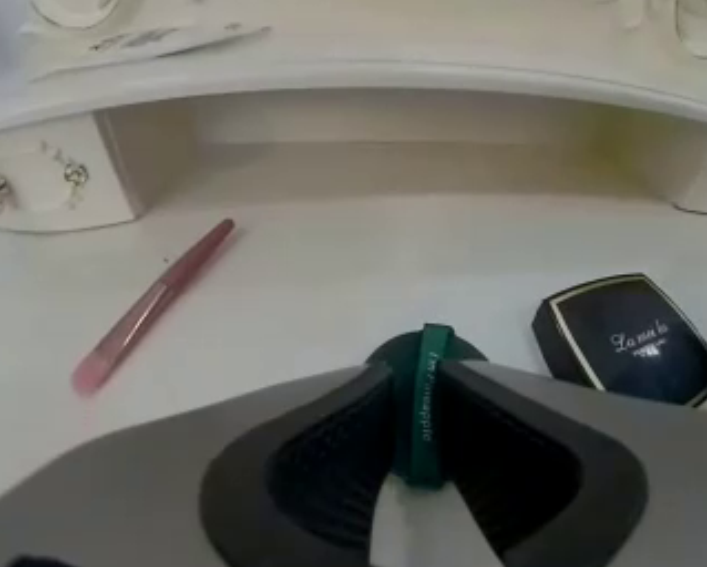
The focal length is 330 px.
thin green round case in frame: Yep.
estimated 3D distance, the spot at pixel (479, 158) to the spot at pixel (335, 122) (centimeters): 12
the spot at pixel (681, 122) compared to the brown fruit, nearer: Can't see any brown fruit.
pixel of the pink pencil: (151, 302)
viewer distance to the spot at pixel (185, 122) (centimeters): 23
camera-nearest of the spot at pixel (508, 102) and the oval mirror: No oval mirror in this image.
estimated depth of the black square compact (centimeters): 11
